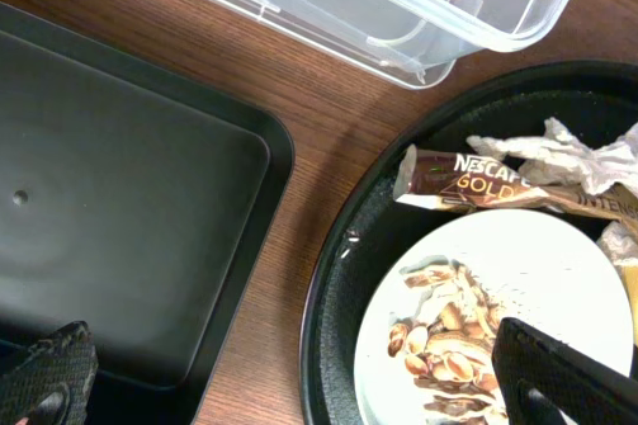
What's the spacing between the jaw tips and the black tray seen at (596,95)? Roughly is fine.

~292 mm

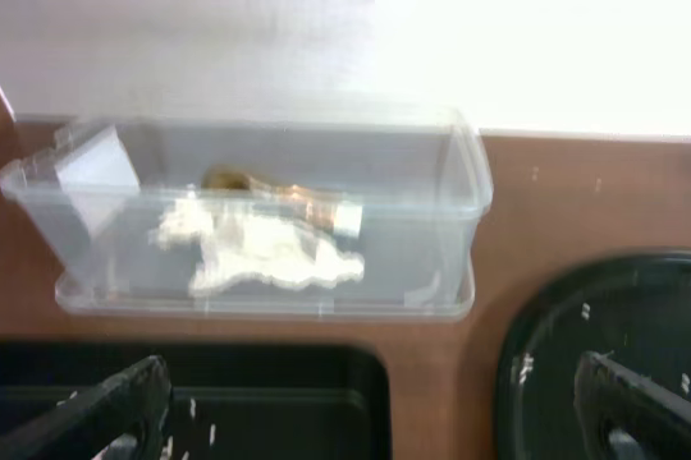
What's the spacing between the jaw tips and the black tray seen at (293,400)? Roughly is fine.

~179 mm

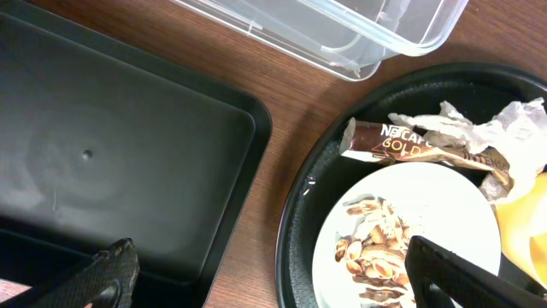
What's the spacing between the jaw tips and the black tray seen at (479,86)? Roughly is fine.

~295 mm

